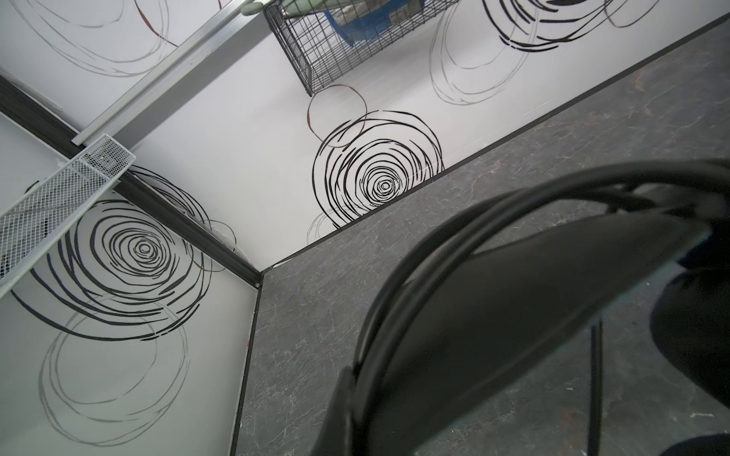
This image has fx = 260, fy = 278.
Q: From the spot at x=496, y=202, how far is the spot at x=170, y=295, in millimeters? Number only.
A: 617
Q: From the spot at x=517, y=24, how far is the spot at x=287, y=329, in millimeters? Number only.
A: 696
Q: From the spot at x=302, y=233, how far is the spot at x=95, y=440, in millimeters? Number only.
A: 473
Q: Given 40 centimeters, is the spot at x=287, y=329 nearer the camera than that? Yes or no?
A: no
